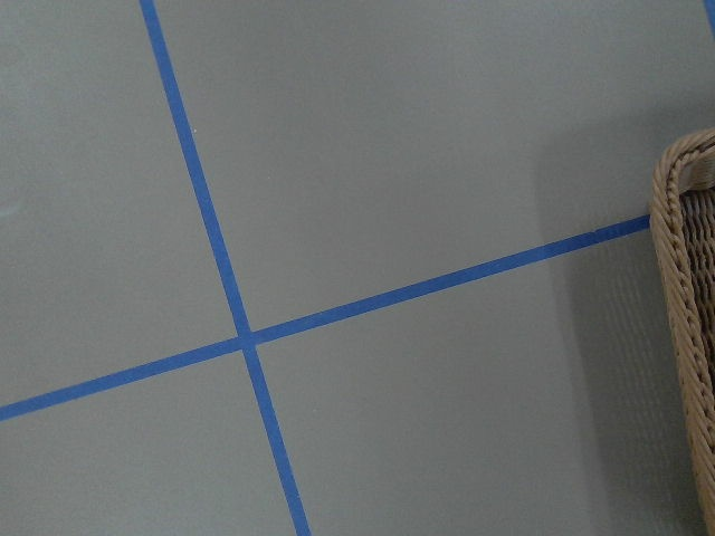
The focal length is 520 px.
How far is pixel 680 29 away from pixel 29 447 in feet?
1.918

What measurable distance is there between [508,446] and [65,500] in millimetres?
337

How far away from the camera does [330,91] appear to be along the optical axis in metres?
0.389

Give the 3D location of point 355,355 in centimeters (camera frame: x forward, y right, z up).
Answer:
(39.0, -0.1, -6.4)

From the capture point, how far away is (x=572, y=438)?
39.0 cm

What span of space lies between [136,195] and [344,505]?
0.919ft

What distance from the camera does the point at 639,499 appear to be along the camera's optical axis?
391 mm

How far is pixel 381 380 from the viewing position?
0.390m

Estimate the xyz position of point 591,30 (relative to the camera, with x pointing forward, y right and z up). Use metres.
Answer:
(0.390, 0.176, 0.181)

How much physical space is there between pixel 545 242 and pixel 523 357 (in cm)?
8.8

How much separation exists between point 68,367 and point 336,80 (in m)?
0.295

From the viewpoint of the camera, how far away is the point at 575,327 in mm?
390

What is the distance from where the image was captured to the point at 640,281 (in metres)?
0.389

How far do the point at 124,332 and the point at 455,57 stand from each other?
1.058 feet

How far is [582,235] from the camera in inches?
15.30

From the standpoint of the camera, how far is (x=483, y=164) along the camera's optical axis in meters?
0.389

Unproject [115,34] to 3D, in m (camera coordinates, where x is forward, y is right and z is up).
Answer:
(0.388, -0.181, 0.177)

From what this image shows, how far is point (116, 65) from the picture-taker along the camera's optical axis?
1.273 feet
